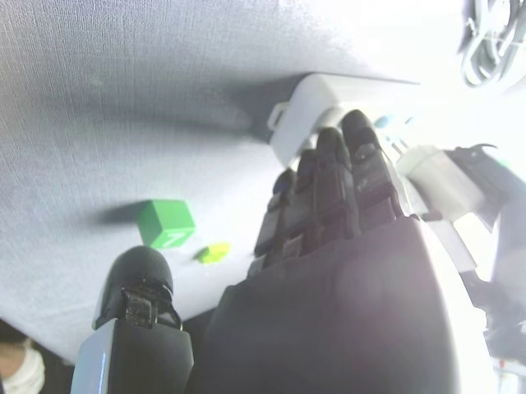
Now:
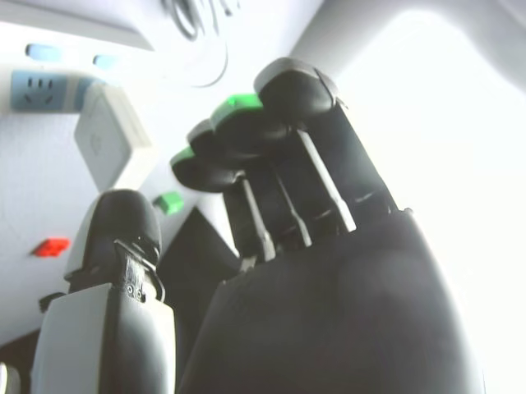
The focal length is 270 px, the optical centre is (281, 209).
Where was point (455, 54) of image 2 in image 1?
out of view
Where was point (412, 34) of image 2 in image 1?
out of view
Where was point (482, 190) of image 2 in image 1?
out of view
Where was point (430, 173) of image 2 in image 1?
out of view
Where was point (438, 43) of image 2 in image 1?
out of view
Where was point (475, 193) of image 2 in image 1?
out of view
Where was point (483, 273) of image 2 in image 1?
out of view
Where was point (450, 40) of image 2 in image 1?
out of view
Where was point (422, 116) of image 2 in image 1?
out of view
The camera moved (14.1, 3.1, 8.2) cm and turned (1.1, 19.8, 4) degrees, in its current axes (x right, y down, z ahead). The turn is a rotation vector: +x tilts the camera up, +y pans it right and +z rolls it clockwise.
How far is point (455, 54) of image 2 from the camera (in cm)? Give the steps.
Same point in image 1: out of view, so can't triangulate
Depth ≈ 38.8 cm
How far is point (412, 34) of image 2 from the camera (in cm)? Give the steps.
Same point in image 1: out of view, so can't triangulate
Depth ≈ 39.0 cm
